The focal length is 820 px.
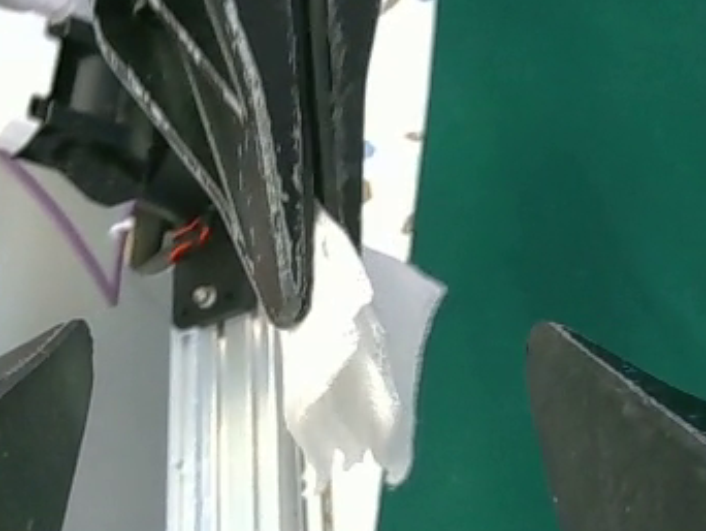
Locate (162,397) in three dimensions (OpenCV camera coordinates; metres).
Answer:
(-0.124, 0.086, 0.525)

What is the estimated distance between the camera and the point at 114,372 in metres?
0.566

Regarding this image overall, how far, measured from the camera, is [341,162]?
0.436 feet

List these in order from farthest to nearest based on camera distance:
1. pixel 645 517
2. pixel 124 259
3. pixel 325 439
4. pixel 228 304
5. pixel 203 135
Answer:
1. pixel 124 259
2. pixel 228 304
3. pixel 203 135
4. pixel 325 439
5. pixel 645 517

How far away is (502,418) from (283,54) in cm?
27.6

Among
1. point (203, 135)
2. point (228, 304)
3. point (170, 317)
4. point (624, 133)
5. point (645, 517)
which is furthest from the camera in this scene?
point (170, 317)

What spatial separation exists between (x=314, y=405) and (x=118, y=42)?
0.085 metres

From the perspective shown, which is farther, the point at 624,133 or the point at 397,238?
the point at 397,238

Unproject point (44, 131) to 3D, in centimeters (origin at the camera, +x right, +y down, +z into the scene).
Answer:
(-16.1, -7.0, 41.5)

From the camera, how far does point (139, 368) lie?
0.550m

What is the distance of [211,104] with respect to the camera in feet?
0.494

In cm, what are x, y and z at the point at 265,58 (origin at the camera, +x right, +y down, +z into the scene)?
(-1.4, -3.2, 12.4)

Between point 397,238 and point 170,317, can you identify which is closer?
point 397,238

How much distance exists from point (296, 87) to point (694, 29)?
29.6 centimetres

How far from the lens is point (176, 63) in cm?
16.2

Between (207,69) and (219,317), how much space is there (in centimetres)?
36.8

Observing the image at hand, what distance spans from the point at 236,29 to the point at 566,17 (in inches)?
12.80

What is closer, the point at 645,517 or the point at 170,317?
the point at 645,517

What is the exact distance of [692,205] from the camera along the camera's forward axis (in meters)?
0.342

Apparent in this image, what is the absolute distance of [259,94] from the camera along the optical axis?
12.5 cm

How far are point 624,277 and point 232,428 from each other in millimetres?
243

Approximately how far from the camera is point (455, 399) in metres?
0.389

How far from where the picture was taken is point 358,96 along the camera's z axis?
13.3 centimetres
